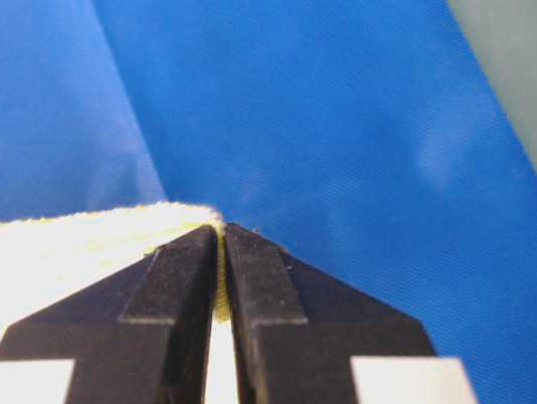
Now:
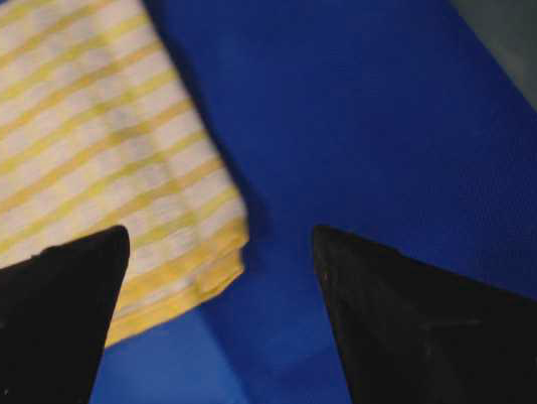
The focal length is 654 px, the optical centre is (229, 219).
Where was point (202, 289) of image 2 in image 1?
out of view
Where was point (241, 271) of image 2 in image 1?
out of view
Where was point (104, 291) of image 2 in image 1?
on the gripper
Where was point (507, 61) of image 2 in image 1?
out of view
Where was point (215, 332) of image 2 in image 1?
out of view
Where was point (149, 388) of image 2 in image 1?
out of view
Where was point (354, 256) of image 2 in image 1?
on the gripper
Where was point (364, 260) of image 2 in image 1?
on the gripper
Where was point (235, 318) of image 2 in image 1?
out of view
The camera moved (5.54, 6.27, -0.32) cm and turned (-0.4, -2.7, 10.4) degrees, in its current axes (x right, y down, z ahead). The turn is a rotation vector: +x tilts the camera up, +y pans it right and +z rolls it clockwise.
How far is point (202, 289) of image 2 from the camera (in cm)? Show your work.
In image 1: out of view, so can't triangulate
Depth ≈ 24.0 cm
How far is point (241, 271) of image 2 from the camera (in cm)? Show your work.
In image 1: out of view, so can't triangulate
Depth ≈ 24.2 cm
